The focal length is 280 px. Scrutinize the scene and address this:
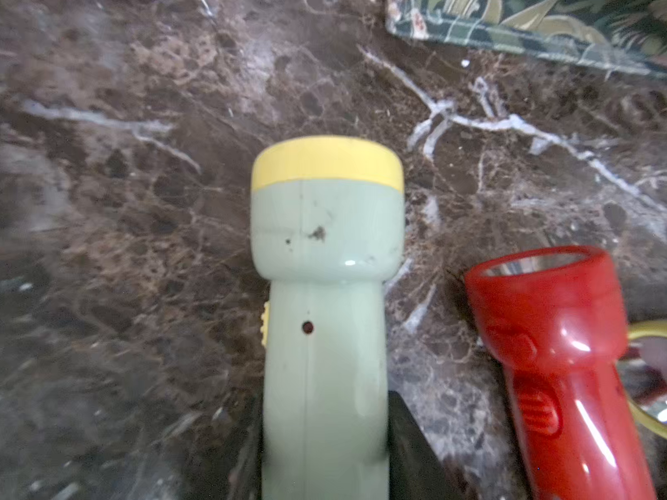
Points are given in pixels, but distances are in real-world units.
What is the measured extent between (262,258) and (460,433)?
11.3 centimetres

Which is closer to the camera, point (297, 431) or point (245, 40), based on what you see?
point (297, 431)

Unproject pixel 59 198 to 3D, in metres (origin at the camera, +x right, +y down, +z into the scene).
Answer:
(-0.094, -0.017, 0.092)

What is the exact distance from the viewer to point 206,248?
103 mm

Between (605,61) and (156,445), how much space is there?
11.07 inches

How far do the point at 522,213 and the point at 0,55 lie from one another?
8.68 inches

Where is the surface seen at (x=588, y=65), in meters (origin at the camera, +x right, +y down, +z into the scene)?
(0.146, -0.099, 0.168)

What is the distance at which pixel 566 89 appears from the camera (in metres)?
0.161

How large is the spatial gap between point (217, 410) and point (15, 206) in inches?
3.69

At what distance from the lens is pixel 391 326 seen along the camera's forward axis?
0.119 meters

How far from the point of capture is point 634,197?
16.6 centimetres

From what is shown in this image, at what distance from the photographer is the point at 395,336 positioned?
0.119 metres

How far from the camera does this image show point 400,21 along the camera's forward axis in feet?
0.434

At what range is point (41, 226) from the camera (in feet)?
0.294

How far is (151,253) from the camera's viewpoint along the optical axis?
9.8 cm

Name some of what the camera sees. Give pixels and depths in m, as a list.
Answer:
- pale green flashlight (325, 302): 0.072 m

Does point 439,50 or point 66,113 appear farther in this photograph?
point 439,50

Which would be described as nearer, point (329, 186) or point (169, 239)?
point (329, 186)
